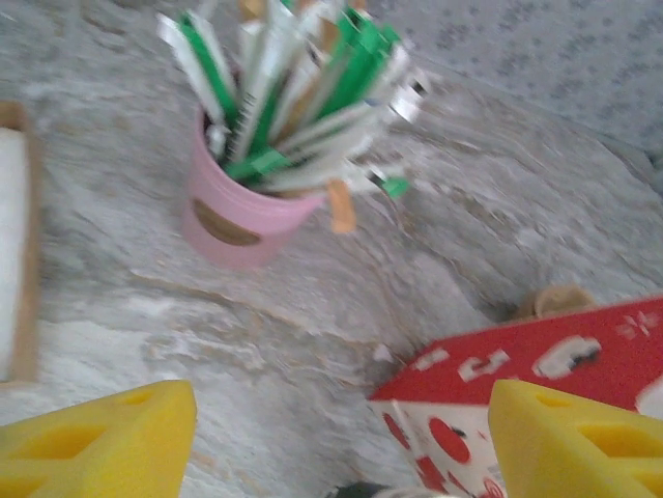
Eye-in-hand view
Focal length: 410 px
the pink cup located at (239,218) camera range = 27.9 cm
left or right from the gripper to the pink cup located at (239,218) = left
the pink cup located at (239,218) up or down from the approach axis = down
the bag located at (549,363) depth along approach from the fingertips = 13.1 cm
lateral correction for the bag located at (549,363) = right
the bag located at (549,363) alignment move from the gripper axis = right 13.1 cm; down 10.2 cm
